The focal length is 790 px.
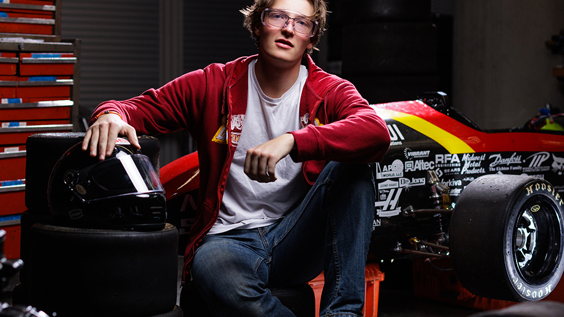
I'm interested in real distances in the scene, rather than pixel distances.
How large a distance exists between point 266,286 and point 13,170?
76.1 inches

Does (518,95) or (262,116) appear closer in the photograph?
(262,116)

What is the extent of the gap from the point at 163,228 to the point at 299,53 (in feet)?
2.37

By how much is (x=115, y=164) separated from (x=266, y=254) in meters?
0.57

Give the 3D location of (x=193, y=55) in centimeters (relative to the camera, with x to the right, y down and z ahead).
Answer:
(-82, -96, 732)

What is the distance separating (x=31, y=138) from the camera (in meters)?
2.35

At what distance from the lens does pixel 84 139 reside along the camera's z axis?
2.17 metres

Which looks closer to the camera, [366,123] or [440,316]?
[366,123]

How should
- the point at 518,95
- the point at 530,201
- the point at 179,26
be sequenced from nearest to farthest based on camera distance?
the point at 530,201 < the point at 518,95 < the point at 179,26

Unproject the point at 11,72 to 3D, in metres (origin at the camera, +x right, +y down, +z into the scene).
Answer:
(-1.32, -0.42, 3.85)

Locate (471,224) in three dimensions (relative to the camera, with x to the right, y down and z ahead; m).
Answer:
(0.65, 0.23, 2.72)

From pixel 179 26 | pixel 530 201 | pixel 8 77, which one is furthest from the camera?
pixel 179 26

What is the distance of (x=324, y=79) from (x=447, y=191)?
89 centimetres

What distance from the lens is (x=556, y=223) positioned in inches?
116

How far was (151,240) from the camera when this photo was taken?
2.06 meters

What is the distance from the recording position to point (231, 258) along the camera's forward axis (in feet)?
7.50

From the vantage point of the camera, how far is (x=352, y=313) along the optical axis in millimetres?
2278

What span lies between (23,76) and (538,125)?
264 cm

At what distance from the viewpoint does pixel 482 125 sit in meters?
6.05

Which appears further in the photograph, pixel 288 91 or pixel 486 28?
pixel 486 28

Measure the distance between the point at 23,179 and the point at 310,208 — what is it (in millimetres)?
2062

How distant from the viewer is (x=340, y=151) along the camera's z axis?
7.20 ft

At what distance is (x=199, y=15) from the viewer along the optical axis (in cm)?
734
